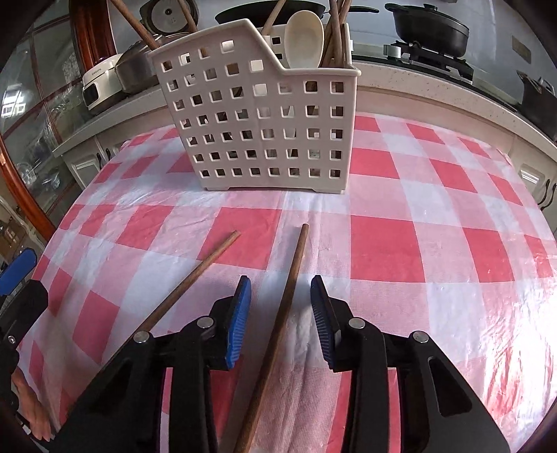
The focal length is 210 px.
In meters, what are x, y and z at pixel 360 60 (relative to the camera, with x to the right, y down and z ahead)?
(0.145, -0.306, 0.276)

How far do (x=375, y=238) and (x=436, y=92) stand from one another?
0.995ft

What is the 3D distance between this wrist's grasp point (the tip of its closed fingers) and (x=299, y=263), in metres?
0.02

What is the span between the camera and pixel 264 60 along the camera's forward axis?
0.10m

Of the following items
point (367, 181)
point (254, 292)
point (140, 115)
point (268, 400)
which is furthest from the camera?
point (140, 115)

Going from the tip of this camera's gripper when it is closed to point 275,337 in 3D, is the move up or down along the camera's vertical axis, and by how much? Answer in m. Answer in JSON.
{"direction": "down", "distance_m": 0.025}

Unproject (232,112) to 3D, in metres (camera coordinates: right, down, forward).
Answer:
(-0.034, -0.086, 0.137)

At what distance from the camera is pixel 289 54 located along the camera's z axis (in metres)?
0.13

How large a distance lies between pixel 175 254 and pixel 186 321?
0.194ft

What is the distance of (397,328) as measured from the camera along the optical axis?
10.6 cm

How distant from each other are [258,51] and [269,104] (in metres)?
0.04

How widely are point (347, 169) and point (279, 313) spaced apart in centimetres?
11.8

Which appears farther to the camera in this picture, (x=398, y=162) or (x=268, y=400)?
(x=398, y=162)

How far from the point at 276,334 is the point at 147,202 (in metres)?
0.20

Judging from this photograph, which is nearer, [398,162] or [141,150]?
[398,162]

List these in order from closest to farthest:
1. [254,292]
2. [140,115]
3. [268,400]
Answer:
[268,400]
[254,292]
[140,115]

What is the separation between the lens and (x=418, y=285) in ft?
0.39

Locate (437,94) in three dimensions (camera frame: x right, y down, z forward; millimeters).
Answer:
(256, -222, 226)

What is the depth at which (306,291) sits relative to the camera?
0.13 m

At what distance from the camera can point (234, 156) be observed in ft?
0.57

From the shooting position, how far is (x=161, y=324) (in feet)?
0.40

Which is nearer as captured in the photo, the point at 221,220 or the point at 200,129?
the point at 200,129

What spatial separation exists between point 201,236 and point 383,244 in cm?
14.3

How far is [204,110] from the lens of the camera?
138 millimetres

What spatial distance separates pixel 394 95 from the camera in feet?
0.87

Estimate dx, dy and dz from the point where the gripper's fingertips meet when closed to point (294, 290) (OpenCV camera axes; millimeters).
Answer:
(8, 1, 2)

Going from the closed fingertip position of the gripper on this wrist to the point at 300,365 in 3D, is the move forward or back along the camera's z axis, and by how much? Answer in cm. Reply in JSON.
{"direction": "back", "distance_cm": 2.8}
